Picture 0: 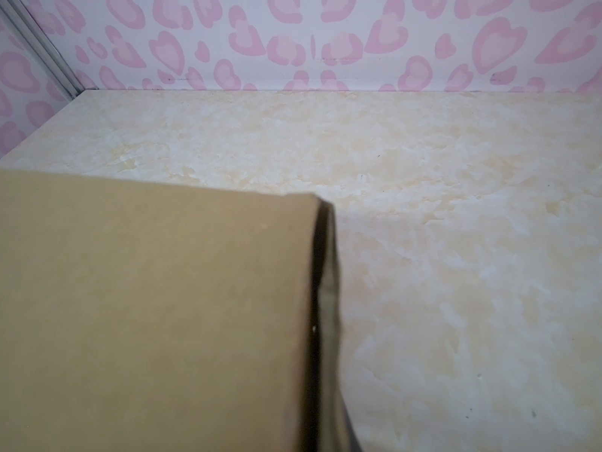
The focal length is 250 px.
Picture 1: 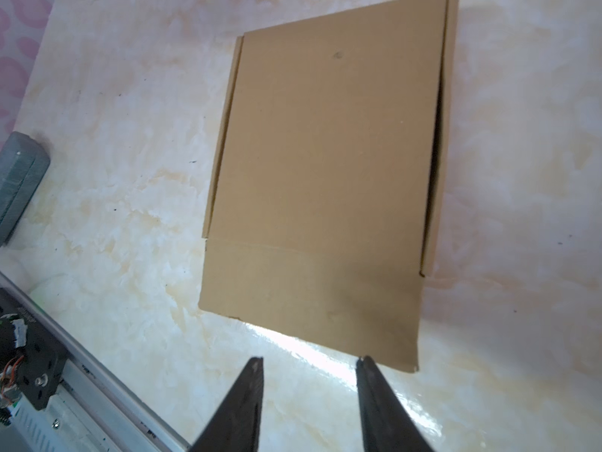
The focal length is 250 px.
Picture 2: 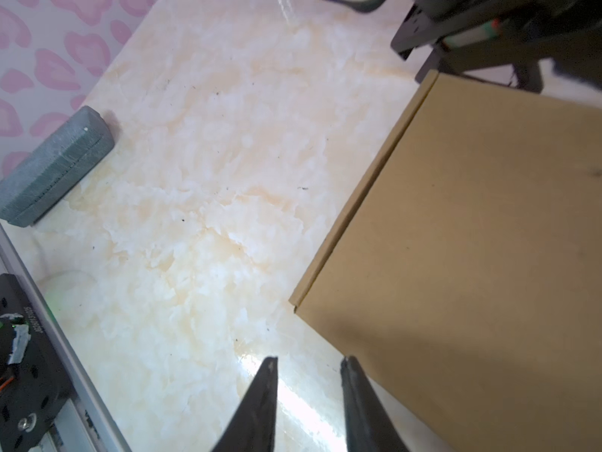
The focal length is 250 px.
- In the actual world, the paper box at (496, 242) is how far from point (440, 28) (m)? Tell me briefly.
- Roughly 0.094 metres in a straight line.
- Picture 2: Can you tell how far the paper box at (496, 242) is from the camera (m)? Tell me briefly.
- Its depth is about 0.113 metres.
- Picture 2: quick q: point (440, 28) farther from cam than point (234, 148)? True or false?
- false
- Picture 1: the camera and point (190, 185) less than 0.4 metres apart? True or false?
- true
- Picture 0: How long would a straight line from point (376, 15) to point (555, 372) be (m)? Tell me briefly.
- Around 0.491 metres, point to point.
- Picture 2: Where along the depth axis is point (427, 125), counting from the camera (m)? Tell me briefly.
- I'd say 0.142 metres.
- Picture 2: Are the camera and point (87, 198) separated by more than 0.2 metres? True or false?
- true
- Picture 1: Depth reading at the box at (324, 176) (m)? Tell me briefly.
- 0.157 metres or so.
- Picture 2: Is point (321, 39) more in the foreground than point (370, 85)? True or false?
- false
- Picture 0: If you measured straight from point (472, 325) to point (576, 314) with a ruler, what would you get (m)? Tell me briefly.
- 0.095 metres
